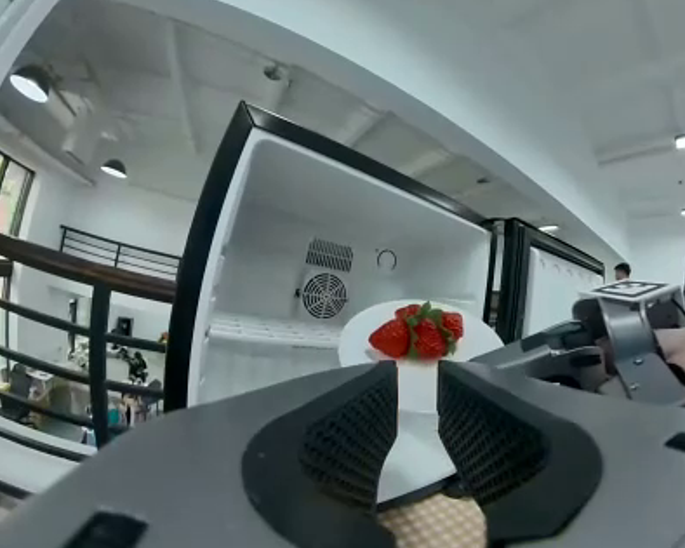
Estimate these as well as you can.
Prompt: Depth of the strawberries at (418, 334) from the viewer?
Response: around 0.225 m

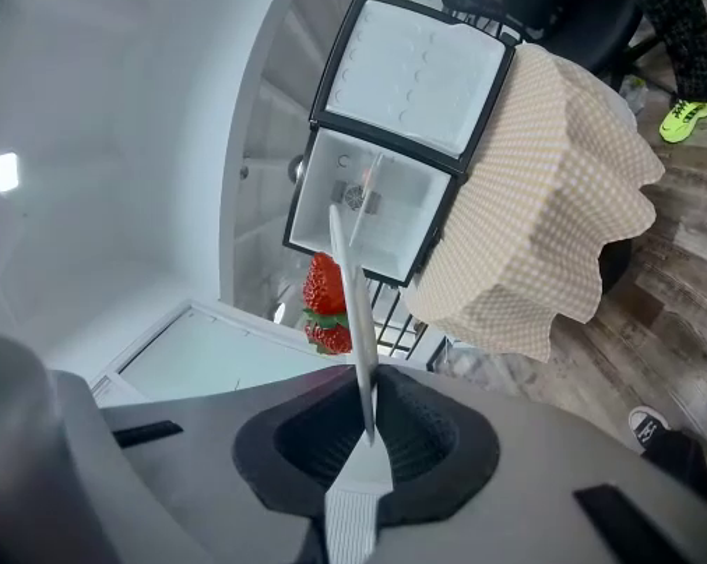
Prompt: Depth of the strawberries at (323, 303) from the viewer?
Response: around 0.130 m

